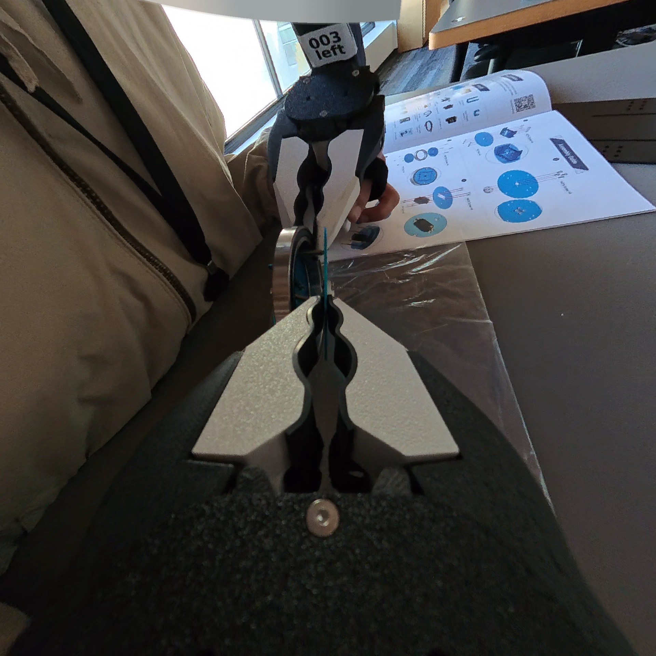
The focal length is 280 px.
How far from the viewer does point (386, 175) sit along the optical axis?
0.734 feet

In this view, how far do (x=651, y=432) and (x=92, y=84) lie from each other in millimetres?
394

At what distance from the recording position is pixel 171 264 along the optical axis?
235mm

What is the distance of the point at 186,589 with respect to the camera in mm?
42

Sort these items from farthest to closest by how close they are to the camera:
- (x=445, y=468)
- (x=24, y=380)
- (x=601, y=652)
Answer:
(x=24, y=380) → (x=445, y=468) → (x=601, y=652)

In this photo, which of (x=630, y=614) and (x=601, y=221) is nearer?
(x=630, y=614)

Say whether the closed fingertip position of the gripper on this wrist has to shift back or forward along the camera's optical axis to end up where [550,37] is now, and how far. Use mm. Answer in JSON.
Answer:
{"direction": "forward", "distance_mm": 513}

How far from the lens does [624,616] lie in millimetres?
105

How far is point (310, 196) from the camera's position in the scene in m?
0.240

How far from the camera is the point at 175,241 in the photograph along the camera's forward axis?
9.55 inches

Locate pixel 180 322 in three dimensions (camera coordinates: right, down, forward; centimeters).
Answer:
(-12.9, -0.5, 24.1)

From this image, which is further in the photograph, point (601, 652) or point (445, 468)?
point (445, 468)

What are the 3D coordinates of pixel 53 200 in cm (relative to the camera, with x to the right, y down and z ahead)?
(-16.8, -7.8, 16.8)

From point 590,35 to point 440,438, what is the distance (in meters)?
1.095

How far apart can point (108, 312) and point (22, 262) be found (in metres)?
0.048

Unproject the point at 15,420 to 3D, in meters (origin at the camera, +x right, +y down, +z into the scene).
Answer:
(-0.178, 0.053, 0.156)

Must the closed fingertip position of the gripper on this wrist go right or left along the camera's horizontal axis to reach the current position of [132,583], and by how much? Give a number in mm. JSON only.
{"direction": "left", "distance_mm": 29}

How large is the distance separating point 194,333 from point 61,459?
0.427ft

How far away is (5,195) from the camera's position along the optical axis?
0.149 metres

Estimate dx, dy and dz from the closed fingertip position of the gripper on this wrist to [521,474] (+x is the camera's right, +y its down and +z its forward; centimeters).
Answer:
(4.3, 4.7, -9.2)

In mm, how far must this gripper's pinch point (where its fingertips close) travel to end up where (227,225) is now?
203

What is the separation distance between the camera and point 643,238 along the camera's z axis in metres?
0.201

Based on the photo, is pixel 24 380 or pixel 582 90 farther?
pixel 582 90

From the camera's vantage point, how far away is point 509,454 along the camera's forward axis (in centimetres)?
6.4

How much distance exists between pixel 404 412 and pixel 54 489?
0.269 metres

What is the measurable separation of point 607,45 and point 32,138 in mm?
1134

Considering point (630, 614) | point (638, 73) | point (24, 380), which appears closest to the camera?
point (630, 614)
